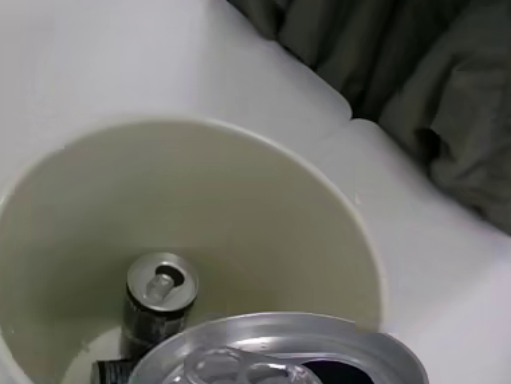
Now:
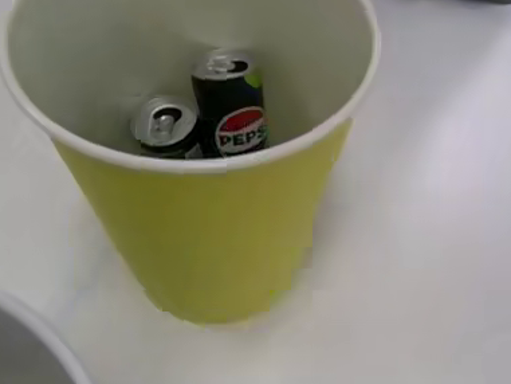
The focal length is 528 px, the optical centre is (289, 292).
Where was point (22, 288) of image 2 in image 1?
out of view
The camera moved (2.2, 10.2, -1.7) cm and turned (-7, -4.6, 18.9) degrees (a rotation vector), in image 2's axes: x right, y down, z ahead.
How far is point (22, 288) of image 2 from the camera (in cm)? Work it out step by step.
Same point in image 1: out of view, so can't triangulate
Estimated depth ≈ 46.3 cm
